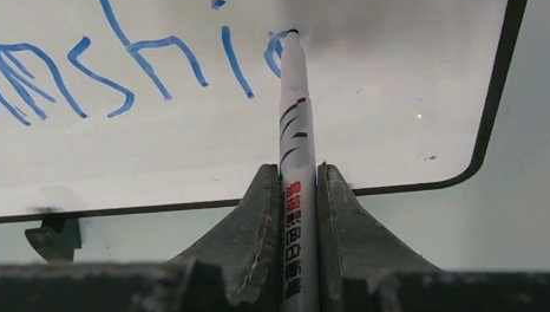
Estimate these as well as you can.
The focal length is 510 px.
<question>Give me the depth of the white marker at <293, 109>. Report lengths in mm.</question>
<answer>Estimated at 144 mm.</answer>
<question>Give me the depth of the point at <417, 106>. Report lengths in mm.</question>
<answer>Estimated at 198 mm.</answer>
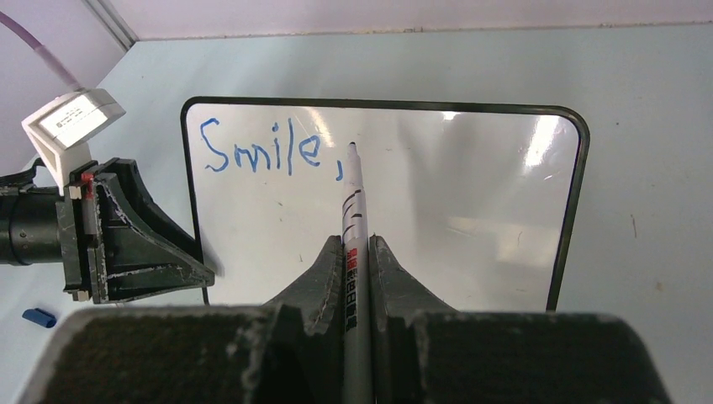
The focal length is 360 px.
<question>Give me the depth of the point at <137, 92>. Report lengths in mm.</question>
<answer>Estimated at 646 mm.</answer>
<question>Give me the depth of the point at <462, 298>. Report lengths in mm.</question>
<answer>Estimated at 264 mm.</answer>
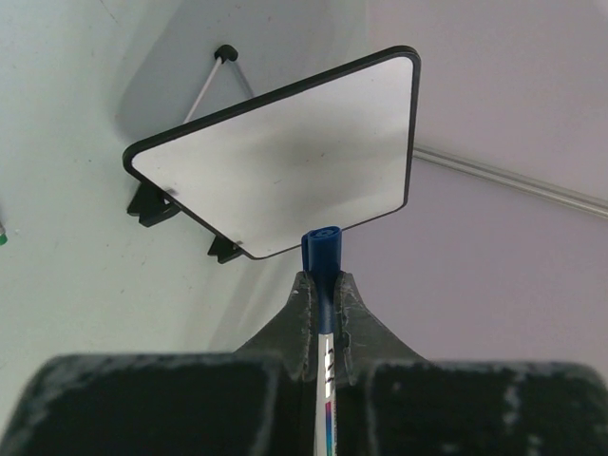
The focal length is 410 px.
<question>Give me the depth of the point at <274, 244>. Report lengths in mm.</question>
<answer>Estimated at 525 mm.</answer>
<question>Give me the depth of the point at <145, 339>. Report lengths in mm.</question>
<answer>Estimated at 414 mm.</answer>
